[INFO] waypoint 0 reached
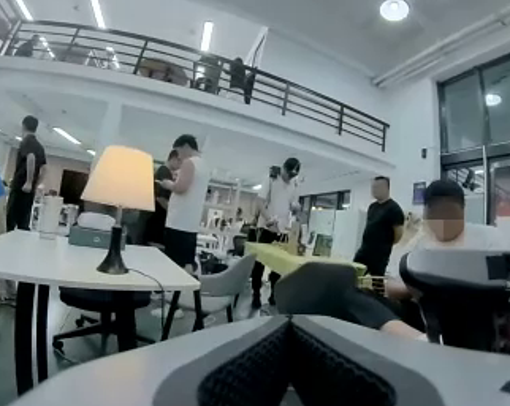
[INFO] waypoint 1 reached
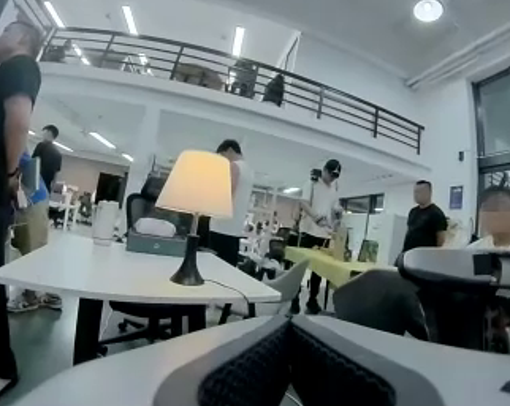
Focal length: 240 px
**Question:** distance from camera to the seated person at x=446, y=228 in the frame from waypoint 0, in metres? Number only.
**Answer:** 0.90

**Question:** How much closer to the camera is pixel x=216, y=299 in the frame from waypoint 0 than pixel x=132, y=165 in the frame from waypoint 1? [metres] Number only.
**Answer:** 1.83

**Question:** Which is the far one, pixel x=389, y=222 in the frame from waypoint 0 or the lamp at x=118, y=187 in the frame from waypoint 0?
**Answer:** pixel x=389, y=222 in the frame from waypoint 0

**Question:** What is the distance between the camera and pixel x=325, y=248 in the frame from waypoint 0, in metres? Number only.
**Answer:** 1.95

